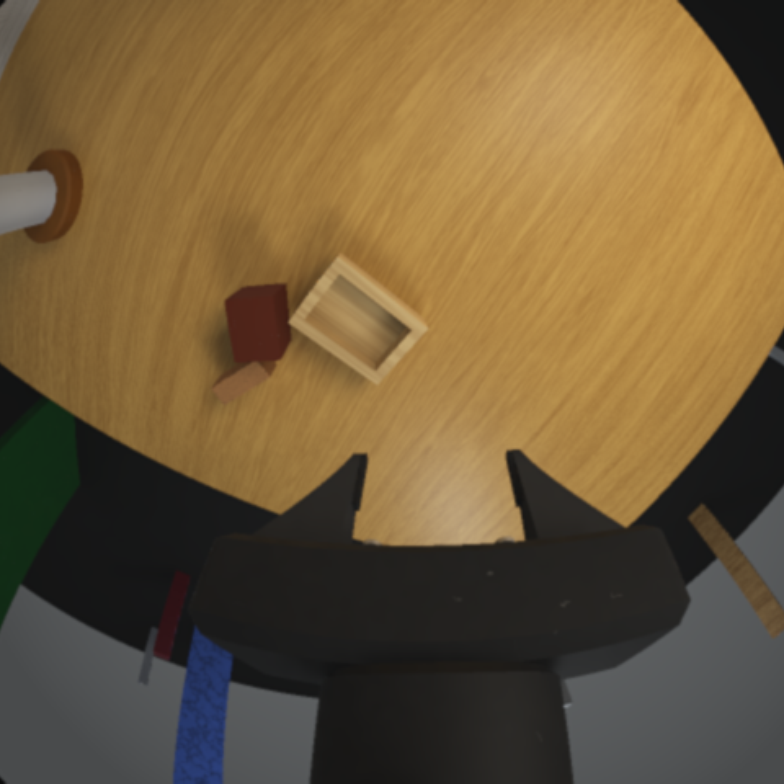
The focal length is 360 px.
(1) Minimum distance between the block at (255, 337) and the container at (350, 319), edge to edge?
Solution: Roughly 0.2 in.
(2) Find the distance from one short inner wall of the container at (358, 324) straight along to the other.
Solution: Roughly 2.8 in.
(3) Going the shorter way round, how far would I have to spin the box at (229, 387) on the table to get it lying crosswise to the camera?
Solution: Roughly 28 deg.
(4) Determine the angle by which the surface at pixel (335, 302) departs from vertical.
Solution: Roughly 90 deg.
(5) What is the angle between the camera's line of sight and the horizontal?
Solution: Roughly 60 deg.
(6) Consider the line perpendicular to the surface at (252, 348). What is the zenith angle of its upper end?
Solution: Roughly 0 deg.
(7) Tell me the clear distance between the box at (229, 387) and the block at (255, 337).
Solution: Roughly 0.2 in.
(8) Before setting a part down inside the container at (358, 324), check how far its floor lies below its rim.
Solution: Roughly 0.6 in.
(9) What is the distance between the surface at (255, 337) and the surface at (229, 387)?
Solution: Roughly 2.5 in.
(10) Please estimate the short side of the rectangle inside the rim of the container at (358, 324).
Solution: Roughly 1.8 in.
